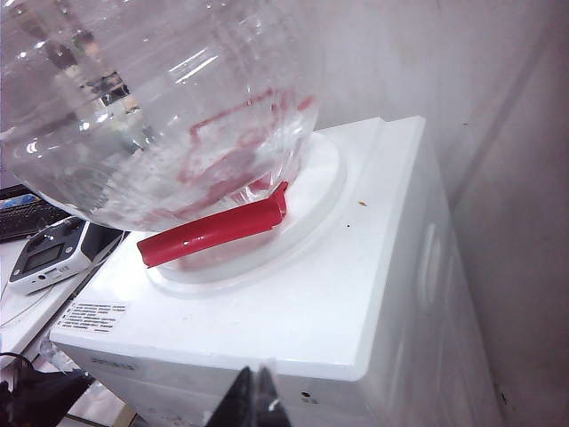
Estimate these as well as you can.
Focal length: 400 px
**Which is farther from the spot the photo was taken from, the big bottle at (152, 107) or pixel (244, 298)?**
Pixel (244, 298)

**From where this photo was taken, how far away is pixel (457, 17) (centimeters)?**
Roughly 35.3 centimeters

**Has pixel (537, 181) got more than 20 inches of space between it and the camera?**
No

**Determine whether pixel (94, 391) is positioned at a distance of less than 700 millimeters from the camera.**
Yes

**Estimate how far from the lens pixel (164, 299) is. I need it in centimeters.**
Roughly 32.2 centimeters

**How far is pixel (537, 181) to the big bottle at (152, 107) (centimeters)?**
Roughly 39.6 centimeters

